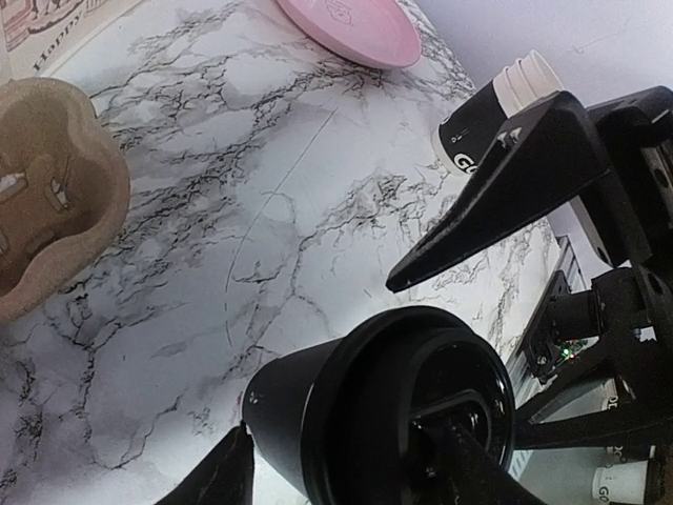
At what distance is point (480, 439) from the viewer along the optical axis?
0.352ft

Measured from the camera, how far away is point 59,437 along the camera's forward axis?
0.118 metres

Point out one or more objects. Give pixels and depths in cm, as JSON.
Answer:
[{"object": "brown pulp cup carrier", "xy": [46, 189], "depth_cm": 14.0}, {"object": "pink plate", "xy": [352, 31], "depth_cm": 33.0}]

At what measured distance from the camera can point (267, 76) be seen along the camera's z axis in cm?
25.2

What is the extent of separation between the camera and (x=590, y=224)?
11.4 centimetres

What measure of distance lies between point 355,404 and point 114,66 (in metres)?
0.245

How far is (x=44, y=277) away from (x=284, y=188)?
159mm

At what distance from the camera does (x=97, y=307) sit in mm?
147

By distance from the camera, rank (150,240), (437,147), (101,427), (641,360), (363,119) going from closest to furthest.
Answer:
1. (641,360)
2. (101,427)
3. (150,240)
4. (363,119)
5. (437,147)

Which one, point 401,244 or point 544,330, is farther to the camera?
point 544,330

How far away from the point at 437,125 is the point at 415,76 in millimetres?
72

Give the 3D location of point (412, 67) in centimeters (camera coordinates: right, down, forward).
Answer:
(8.5, -23.5, 38.8)

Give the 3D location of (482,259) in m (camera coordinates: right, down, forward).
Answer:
(0.144, 0.000, 0.349)

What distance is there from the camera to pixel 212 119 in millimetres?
214

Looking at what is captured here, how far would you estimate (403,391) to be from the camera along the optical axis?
86mm

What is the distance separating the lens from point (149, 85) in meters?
0.192

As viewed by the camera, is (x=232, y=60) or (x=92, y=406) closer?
(x=92, y=406)

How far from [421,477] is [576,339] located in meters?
0.413
